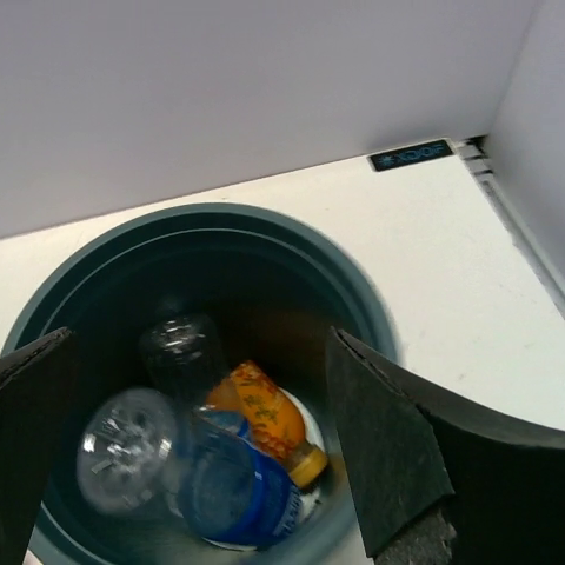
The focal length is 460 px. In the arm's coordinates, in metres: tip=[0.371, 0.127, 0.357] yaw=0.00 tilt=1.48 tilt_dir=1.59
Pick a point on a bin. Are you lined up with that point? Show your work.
Bin: at (273, 281)
Spot straight below the gripper: (260, 460)
Offset right in the image: about 0.016 m
Offset up in the image: about 0.120 m
Image right, in the arm's axes = (cos(yaw), sin(yaw)) = (cos(0.00), sin(0.00)) = (1.000, 0.000)
Image up, in the arm's axes = (-sin(yaw), cos(yaw)) = (0.000, 1.000)
Move = offset right * image right + offset up * image up = 0.016 * (1.000, 0.000) + 0.120 * (0.000, 1.000) = (0.016, 0.120) m
New position = tip + move = (0.371, 0.127) + (0.016, 0.120) = (0.387, 0.247) m
Length of the move = sqrt(0.016^2 + 0.120^2) = 0.121 m
Lined up (within 0.02 m)? 0.121 >= 0.02, so no
